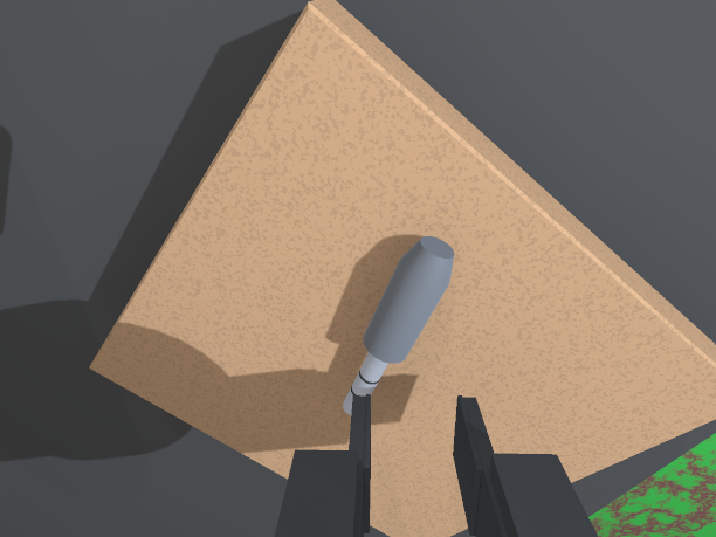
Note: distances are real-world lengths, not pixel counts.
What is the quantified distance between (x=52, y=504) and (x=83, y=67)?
0.910ft

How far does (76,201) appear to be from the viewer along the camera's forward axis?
5.98 inches

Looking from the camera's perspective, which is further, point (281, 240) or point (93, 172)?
point (93, 172)

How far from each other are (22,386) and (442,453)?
198 mm

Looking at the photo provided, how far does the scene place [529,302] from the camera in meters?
0.12

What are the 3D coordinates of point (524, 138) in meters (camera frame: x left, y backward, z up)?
(-0.044, -0.120, 0.035)

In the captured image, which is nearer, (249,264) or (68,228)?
(249,264)

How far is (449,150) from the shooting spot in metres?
0.10

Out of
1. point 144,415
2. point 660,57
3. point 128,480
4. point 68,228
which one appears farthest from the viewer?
point 128,480

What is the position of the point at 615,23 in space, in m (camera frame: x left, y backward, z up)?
(-0.059, -0.103, 0.056)

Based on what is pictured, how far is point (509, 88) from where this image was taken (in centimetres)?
11.4

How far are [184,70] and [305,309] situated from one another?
0.07 metres

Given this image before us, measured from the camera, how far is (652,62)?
10.6cm

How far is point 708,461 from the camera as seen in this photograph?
3.604 feet

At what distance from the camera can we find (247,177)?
110 mm

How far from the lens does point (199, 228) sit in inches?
4.72

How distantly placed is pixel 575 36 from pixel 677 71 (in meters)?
0.03
